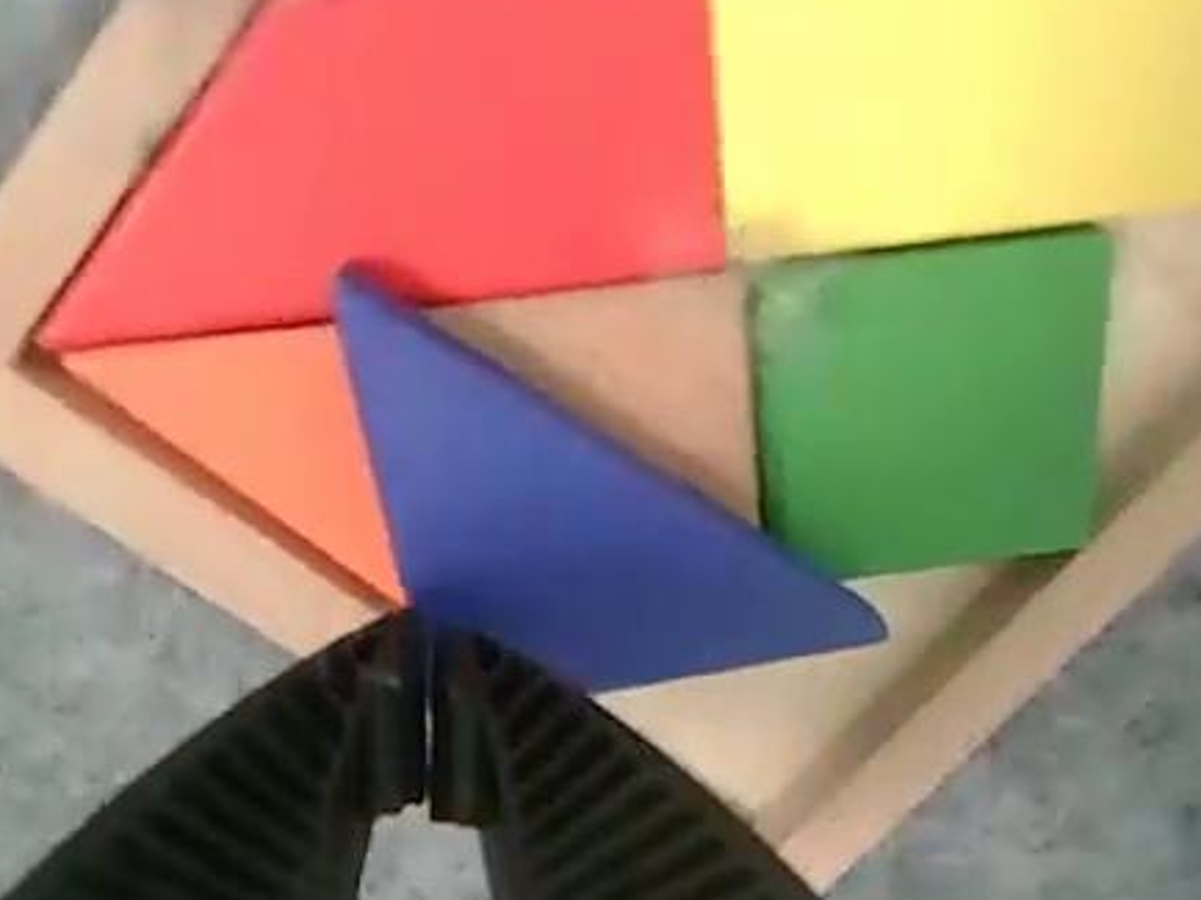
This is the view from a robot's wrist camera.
How much is the width of the green square (cm)? Roughly is fine. Tell me briefly.
Close to 4 centimetres.
Along the viewing direction, how far away is the dark blue triangle at pixel 560,522 (cm)? Roughly is fine. Tell me briefly.
Around 13 centimetres.
Determine the distance from the green square at pixel 936,402 to the orange triangle at pixel 242,441. Use cm. Roughly is fine. Tell me briefly.
7 centimetres
Q: distance between the red triangle at pixel 452,65 and the dark blue triangle at pixel 560,522 (cm)? Roughly is fine. Tell me briefly.
Roughly 5 centimetres.
